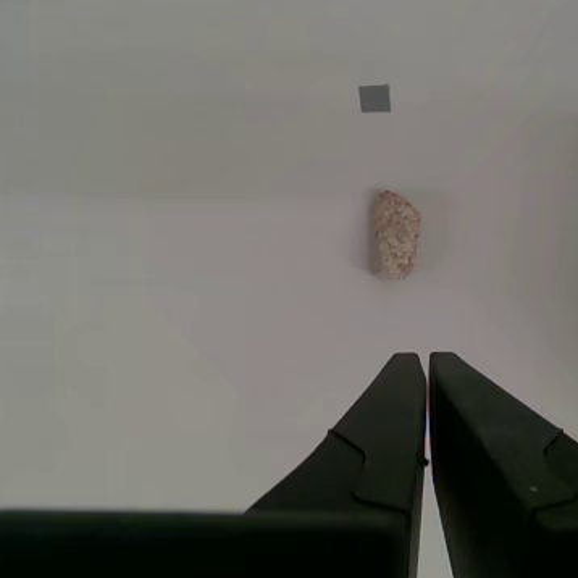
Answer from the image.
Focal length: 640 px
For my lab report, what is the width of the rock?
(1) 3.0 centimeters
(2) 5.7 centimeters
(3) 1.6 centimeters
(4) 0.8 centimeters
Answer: 1
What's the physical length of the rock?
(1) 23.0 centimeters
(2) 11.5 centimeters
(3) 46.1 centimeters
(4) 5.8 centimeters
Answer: 4
